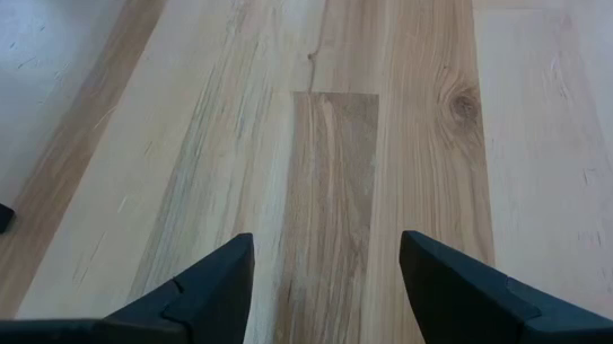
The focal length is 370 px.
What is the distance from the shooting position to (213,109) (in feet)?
0.577

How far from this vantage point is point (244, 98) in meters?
0.177

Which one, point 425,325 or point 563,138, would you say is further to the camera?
point 563,138

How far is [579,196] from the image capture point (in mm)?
137

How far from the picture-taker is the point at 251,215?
0.476 feet

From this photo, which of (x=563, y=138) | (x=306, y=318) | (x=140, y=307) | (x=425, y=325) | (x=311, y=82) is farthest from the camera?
(x=311, y=82)

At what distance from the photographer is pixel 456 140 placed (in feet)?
0.506

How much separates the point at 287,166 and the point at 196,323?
10.0cm

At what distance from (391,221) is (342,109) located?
0.058m

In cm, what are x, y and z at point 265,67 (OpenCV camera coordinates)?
(-2.1, -5.3, 18.7)

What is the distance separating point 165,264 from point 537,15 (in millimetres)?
210

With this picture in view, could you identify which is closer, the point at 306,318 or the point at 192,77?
the point at 306,318

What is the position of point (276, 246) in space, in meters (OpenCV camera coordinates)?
(-0.012, 0.028, 0.138)

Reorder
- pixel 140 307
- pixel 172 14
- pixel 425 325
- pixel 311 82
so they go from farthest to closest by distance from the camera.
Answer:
pixel 172 14 > pixel 311 82 > pixel 425 325 > pixel 140 307

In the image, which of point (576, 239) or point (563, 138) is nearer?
point (576, 239)

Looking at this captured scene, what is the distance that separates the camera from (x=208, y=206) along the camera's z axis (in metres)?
0.149

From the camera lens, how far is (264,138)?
0.164 metres

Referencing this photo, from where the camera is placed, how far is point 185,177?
0.516 ft

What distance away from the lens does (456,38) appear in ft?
0.604

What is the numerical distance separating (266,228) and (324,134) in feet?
0.161

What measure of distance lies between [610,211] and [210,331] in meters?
0.144

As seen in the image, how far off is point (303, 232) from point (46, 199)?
0.118 meters

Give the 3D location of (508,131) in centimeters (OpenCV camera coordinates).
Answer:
(8.3, -1.7, 15.4)
